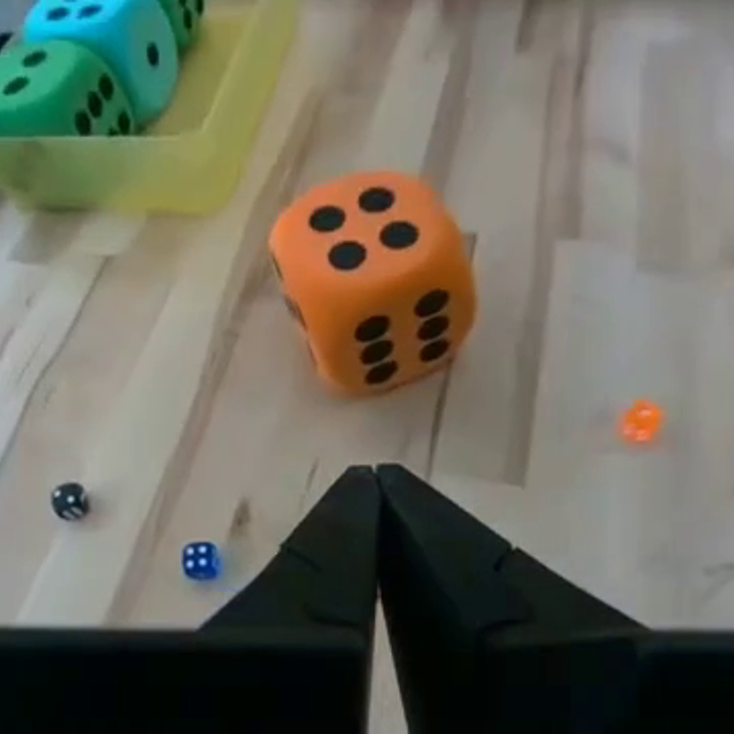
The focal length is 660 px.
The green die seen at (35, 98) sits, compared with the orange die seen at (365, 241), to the left in the photo.
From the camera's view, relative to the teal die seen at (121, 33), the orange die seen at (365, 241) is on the right.
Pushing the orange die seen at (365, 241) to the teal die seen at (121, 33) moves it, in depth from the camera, farther
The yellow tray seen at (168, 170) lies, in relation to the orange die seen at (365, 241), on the left side of it in the image.
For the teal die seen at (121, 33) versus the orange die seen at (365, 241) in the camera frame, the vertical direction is up.
